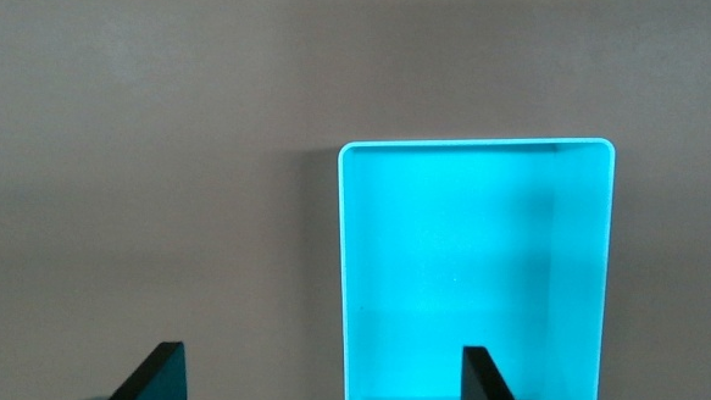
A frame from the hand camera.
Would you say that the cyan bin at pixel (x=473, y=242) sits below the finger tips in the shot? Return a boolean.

false

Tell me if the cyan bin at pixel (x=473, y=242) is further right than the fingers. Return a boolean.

true

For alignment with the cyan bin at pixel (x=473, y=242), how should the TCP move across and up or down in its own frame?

right by 5.6 in and down by 1.8 in

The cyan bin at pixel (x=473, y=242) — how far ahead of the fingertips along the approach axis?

14.0 in

